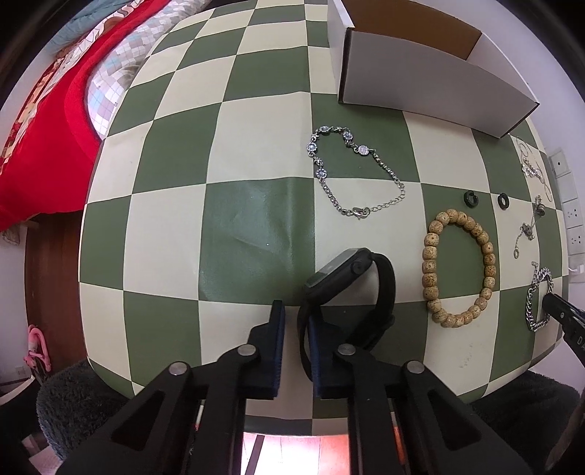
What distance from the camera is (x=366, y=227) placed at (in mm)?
134

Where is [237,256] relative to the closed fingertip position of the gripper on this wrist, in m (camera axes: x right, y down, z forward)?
(-0.035, -0.029, 0.007)

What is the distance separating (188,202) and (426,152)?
18.1 cm

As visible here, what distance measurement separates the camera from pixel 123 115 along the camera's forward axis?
16.7 centimetres

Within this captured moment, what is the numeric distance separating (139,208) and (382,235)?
0.599 feet

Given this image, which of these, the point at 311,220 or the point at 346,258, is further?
the point at 311,220

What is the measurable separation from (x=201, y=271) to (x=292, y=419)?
119 mm

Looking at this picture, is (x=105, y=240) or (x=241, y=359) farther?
(x=105, y=240)

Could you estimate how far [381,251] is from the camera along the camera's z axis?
13.2 centimetres

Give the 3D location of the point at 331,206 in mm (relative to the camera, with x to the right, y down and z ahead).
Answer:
(23, -26, 137)

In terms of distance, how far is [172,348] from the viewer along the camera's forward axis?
13.2 centimetres

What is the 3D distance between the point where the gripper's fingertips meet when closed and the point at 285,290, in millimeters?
11

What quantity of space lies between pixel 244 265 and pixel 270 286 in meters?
0.02

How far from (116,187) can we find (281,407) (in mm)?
226

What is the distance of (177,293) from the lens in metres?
0.14

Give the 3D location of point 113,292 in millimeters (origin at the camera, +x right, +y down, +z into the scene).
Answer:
(-151, 38, 140)

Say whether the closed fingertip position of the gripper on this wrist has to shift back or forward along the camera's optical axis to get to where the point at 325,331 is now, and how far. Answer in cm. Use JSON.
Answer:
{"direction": "back", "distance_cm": 4.1}

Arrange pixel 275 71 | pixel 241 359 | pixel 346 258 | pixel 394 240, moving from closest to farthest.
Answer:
1. pixel 241 359
2. pixel 346 258
3. pixel 394 240
4. pixel 275 71

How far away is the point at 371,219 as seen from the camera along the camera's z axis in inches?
5.30

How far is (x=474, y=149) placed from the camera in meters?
0.14

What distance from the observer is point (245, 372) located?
0.217ft

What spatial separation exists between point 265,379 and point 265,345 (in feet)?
0.06

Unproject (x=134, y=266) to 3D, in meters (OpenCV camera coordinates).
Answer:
(-0.124, 0.014, 0.142)

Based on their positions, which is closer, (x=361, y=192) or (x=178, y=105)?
(x=361, y=192)

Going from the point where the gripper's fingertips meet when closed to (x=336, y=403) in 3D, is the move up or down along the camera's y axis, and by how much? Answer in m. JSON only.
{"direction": "down", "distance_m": 0.068}

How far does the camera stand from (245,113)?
0.15m

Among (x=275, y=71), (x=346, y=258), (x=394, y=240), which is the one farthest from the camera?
(x=275, y=71)
